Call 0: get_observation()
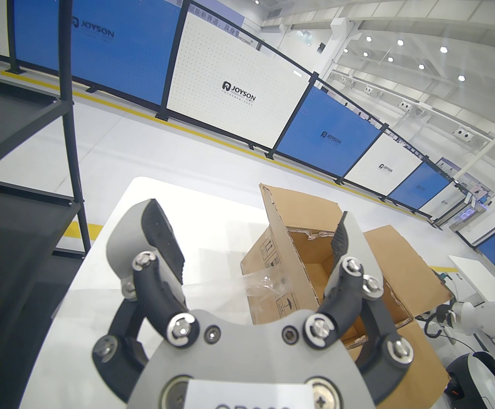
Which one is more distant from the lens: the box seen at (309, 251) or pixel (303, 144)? Pixel (303, 144).
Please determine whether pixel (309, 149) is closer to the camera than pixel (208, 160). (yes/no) No.
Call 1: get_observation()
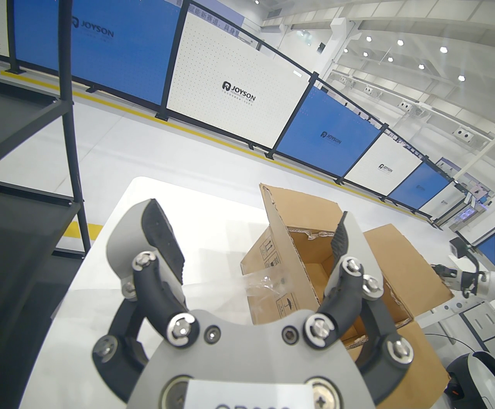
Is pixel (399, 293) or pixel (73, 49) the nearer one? Pixel (399, 293).
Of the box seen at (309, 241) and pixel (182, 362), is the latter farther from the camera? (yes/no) No.
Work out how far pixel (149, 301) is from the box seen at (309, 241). 0.46 metres.
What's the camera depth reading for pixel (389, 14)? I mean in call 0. 3.50 metres.
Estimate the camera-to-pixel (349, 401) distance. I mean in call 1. 0.05 metres.
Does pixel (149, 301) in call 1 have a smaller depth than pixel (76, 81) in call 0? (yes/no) Yes.
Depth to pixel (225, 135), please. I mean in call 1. 2.44 metres.
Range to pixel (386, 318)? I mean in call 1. 0.08 metres.
